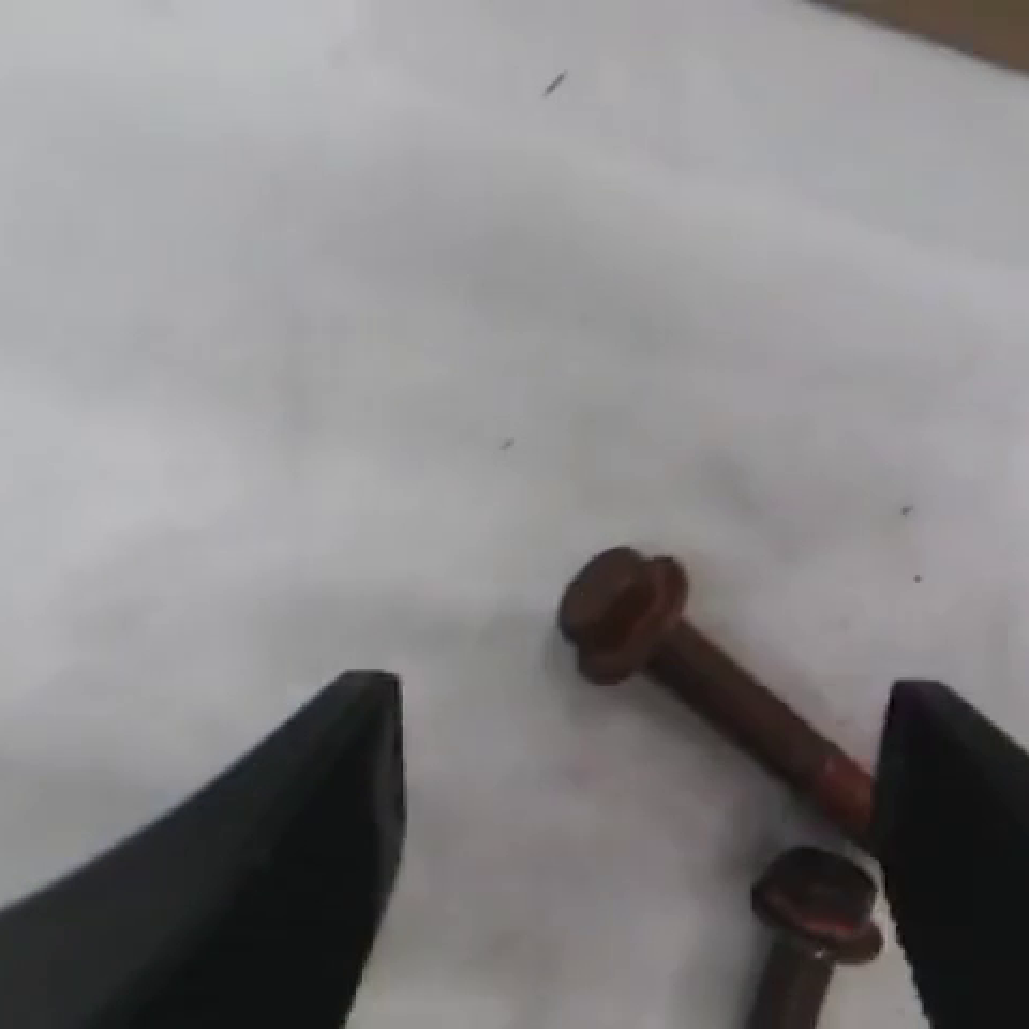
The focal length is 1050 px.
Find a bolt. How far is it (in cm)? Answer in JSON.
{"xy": [813, 899], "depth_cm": 16.0}
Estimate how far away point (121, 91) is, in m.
0.136
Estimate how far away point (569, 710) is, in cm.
16.0
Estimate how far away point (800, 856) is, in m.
0.165
